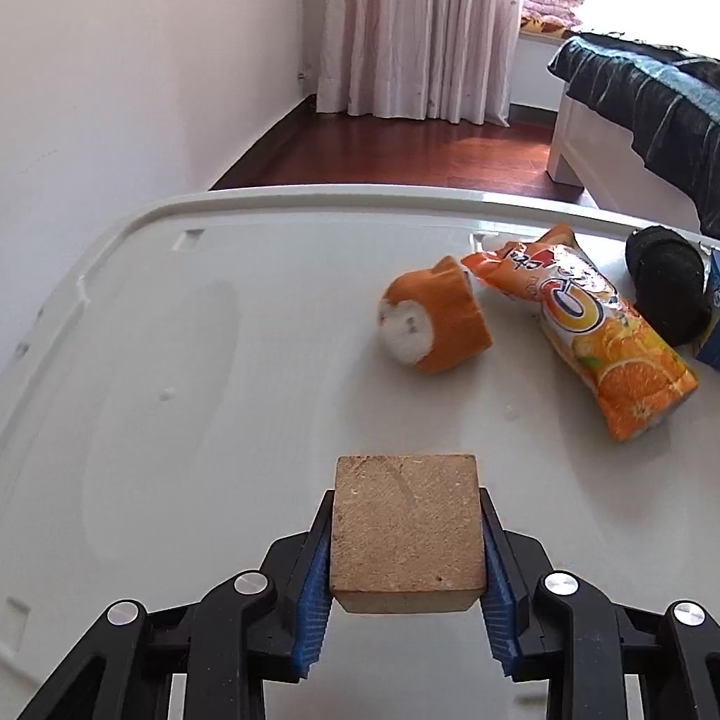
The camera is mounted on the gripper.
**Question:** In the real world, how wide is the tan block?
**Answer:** 3.4 centimetres

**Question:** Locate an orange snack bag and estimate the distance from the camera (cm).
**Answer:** (603, 335), 19.5 centimetres

